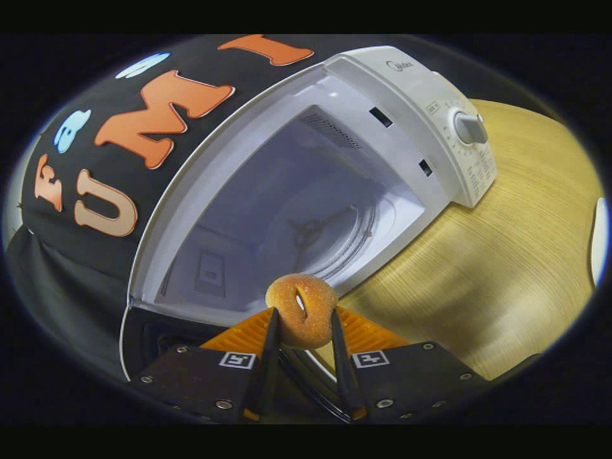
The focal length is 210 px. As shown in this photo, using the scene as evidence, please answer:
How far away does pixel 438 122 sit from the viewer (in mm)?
111

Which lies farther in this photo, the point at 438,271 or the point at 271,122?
the point at 438,271

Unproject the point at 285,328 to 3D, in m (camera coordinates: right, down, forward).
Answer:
(-0.013, 0.073, 0.120)

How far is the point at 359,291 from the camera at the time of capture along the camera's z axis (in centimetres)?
25.5

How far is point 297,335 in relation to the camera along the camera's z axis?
0.116m

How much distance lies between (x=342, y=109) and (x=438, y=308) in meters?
0.222

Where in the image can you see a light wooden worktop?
(503, 268)

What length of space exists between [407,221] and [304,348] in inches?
6.95

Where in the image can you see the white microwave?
(401,83)

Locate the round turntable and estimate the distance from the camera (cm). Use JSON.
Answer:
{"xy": [331, 239], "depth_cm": 29.1}

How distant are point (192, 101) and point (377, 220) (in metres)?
0.595

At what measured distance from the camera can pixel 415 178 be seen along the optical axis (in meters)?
0.169

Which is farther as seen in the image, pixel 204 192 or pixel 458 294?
pixel 458 294

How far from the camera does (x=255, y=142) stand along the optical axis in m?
0.124

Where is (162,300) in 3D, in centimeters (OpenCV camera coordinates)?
(-16.7, 9.2, 18.6)

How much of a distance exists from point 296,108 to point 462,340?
26.4cm

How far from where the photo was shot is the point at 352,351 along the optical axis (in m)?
0.080

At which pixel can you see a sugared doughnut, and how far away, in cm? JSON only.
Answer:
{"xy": [301, 310], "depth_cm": 13.4}

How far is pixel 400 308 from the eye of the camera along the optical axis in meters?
0.200

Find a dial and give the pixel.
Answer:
(470, 127)

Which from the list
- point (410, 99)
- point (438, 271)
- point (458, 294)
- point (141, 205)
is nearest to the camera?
point (410, 99)

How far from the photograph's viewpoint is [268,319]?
11.9 cm
